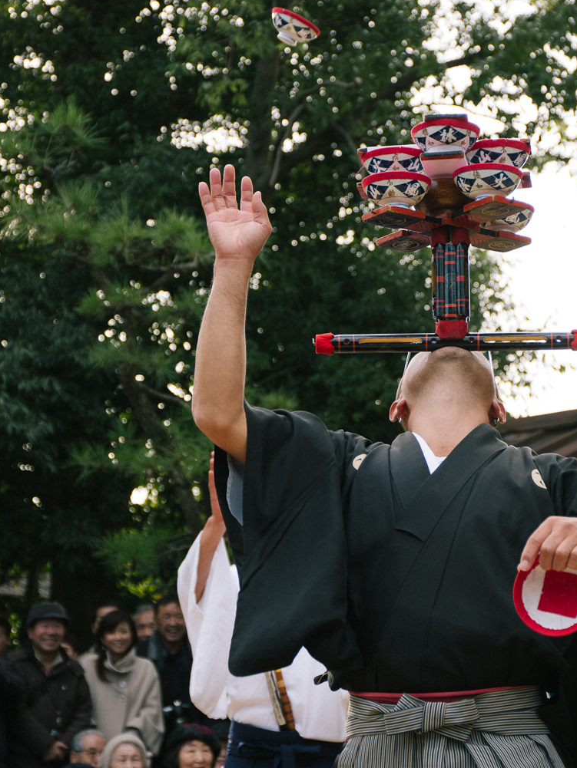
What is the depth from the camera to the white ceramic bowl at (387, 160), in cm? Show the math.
Opposite edges: (359, 156), (423, 151)
Actual span across the view ≈ 16.7 cm
Apparent span = √((423 - 359)² + (156 - 151)²) = 64 px
Focal length ≈ 1240 px
Depth = focal length · actual span / apparent span = 1240 · 16.7 / 64 = 323.6 cm
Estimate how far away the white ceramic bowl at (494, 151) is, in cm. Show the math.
Opposite edges: (468, 149), (530, 155)
Actual span across the view ≈ 15.9 cm
Apparent span = √((530 - 468)² + (155 - 149)²) = 62 px
Depth = focal length · actual span / apparent span = 1240 · 15.9 / 62 = 318.0 cm
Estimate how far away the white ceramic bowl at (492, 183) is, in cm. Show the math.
Opposite edges: (454, 179), (522, 174)
Actual span across the view ≈ 17.5 cm
Apparent span = √((522 - 454)² + (179 - 174)²) = 68 px
Depth = focal length · actual span / apparent span = 1240 · 17.5 / 68 = 319.1 cm
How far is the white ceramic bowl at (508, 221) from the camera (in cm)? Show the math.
Opposite edges: (484, 227), (531, 205)
Actual span across the view ≈ 13.8 cm
Apparent span = √((531 - 484)² + (227 - 205)²) = 52 px
Depth = focal length · actual span / apparent span = 1240 · 13.8 / 52 = 329.1 cm
